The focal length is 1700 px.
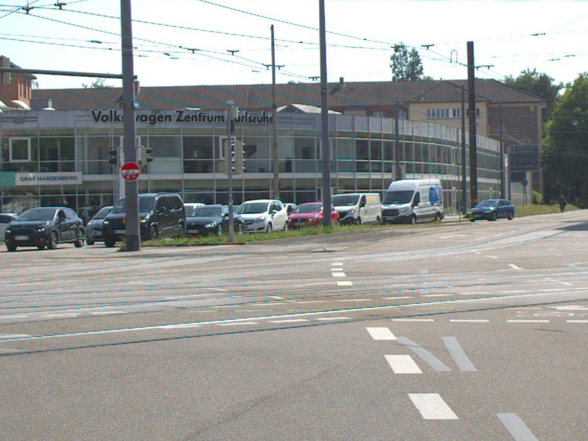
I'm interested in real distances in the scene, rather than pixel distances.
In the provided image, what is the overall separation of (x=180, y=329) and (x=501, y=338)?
3837mm

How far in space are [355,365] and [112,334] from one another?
417 cm

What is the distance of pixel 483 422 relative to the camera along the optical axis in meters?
12.1

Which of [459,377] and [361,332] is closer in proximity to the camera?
[459,377]

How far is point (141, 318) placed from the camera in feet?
70.7

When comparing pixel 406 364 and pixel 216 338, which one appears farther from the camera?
pixel 216 338

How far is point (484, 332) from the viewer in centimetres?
1899

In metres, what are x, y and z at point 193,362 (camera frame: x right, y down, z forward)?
(-0.96, 1.33, 16.09)

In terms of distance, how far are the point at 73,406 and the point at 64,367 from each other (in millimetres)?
2762

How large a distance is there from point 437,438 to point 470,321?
360 inches

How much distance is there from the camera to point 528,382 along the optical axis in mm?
14630

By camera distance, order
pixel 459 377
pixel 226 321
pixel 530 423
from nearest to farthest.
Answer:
pixel 530 423, pixel 459 377, pixel 226 321

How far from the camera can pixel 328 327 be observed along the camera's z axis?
64.6 feet

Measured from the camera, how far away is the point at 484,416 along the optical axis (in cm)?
1251

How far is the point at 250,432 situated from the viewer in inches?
460

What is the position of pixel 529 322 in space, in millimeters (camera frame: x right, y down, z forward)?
(2803, 1210, 20302)

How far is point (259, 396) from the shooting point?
1366cm

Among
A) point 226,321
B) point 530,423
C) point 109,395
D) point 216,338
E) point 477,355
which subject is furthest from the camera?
point 226,321

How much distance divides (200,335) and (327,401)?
553cm

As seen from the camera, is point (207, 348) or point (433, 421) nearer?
point (433, 421)

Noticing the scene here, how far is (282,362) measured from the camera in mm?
16038

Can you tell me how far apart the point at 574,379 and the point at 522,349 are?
2379 millimetres

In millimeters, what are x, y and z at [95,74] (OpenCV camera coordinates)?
(-6120, -4460, 52528)
